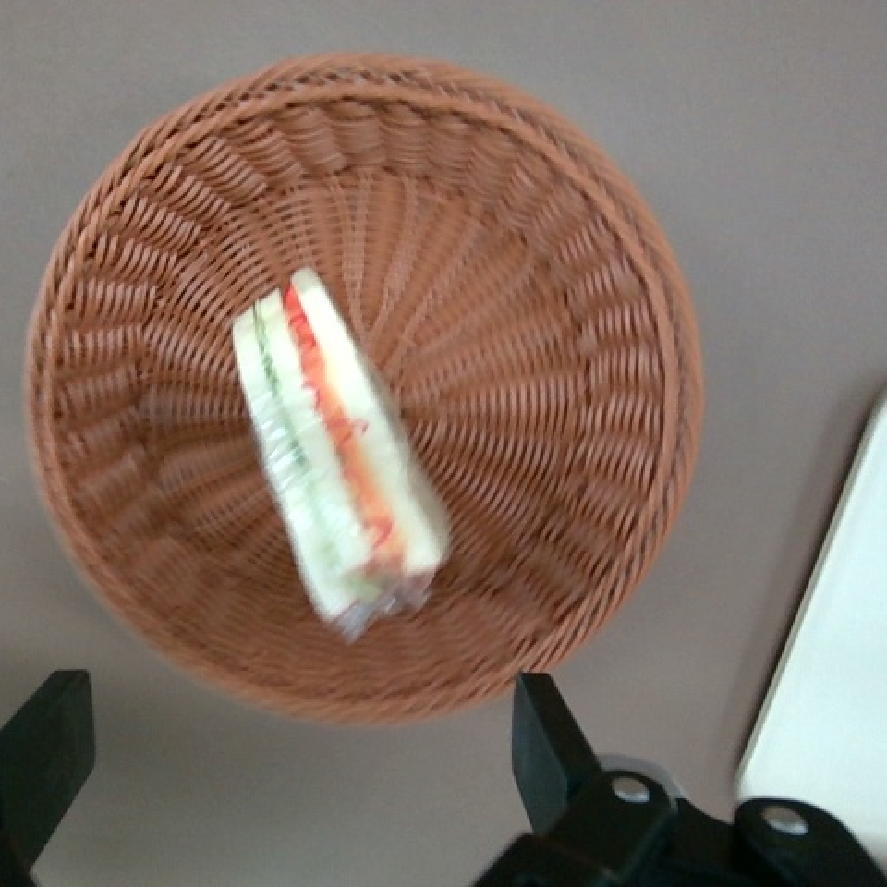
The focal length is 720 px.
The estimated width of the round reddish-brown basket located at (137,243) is 28.5 cm.
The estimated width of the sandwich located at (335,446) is 5.6 cm.
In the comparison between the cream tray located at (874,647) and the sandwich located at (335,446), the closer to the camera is the sandwich.
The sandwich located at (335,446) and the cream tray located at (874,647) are 32.3 cm apart.
